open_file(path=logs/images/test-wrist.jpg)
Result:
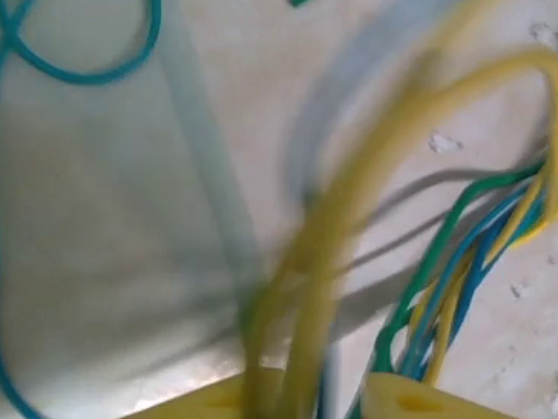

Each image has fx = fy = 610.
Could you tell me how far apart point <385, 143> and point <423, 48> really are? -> Approx. 2.8 centimetres.
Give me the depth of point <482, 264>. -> Approx. 17.1 centimetres.
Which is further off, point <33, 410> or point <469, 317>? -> Point <469, 317>.
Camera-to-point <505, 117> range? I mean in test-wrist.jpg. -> Approx. 17.1 centimetres.
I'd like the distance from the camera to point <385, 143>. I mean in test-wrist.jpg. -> Approx. 15.4 centimetres.
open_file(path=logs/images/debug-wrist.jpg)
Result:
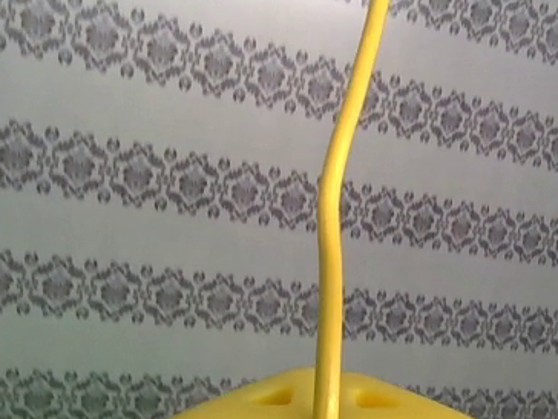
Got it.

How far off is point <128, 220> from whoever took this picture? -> Approx. 67.0 centimetres.
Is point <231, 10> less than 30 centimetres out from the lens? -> No.
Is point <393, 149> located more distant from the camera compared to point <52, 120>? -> Yes.
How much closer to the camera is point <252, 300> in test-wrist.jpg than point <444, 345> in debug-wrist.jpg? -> 69.6 centimetres.
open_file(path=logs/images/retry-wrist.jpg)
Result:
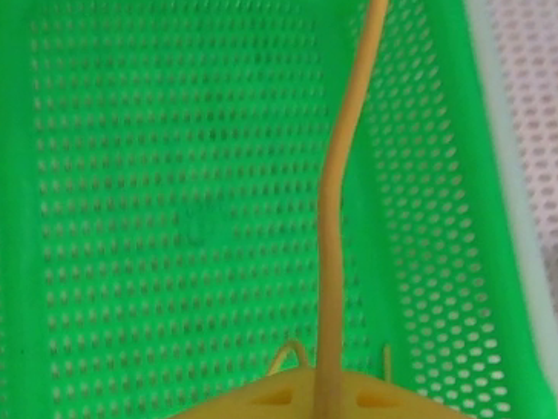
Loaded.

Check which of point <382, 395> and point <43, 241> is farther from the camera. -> Point <43, 241>.
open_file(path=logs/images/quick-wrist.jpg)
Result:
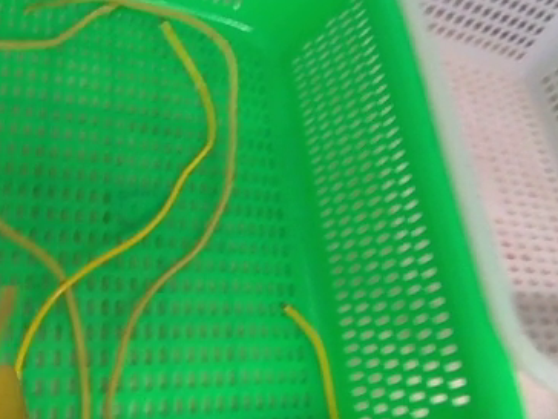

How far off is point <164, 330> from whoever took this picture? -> Approx. 29.7 centimetres.
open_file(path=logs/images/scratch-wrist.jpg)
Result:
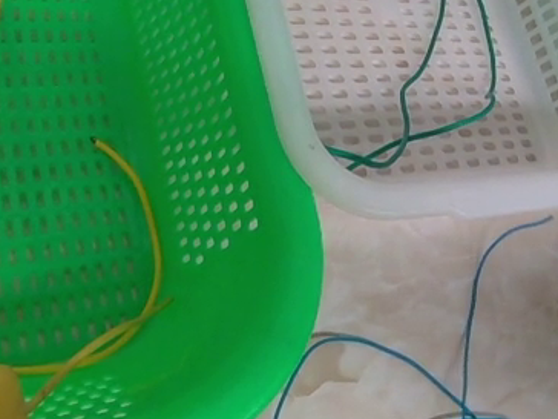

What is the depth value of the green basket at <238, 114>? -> Approx. 21.8 centimetres.
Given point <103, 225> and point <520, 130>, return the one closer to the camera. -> Point <103, 225>.
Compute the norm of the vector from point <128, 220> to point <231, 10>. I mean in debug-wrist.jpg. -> Approx. 25.2 centimetres.
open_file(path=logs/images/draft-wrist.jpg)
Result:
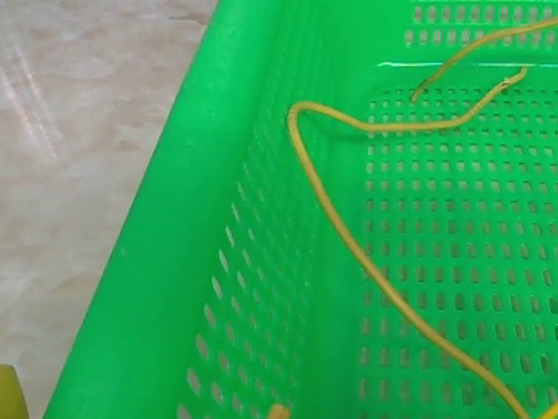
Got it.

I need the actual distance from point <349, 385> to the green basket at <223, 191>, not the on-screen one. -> Approx. 8.8 centimetres.
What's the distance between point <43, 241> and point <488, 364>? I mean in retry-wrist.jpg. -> Approx. 23.1 centimetres.
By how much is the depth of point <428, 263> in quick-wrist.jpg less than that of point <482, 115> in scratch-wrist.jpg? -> 8.4 centimetres.
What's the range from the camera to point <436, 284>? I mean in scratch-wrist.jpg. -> Approx. 32.8 centimetres.
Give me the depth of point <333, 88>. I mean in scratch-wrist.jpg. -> Approx. 33.7 centimetres.
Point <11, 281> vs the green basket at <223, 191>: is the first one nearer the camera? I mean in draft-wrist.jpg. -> No.
